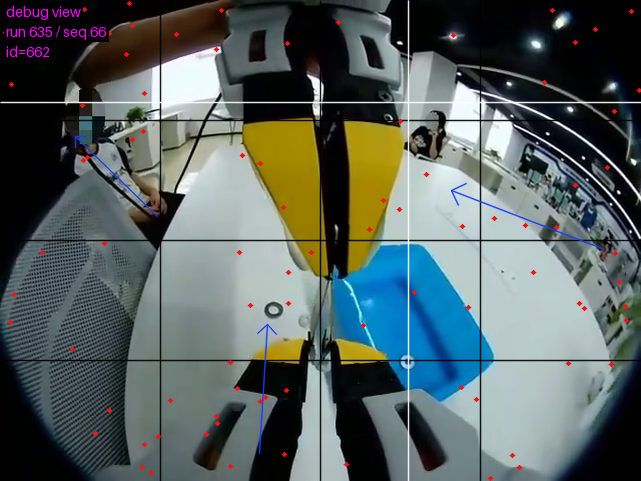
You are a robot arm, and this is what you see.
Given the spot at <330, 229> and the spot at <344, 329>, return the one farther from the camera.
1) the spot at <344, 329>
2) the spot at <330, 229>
1
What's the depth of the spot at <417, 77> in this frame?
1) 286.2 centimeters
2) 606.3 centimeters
1
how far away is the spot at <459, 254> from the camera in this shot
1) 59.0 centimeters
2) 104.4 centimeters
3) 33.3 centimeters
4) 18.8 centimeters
3
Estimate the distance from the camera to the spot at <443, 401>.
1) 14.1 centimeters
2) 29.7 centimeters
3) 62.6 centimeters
1
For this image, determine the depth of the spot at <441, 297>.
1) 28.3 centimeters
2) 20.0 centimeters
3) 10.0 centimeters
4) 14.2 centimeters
2
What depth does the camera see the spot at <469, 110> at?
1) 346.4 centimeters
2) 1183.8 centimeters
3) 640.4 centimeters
1
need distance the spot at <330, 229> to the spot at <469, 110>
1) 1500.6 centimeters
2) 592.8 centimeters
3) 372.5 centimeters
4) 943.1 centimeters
2
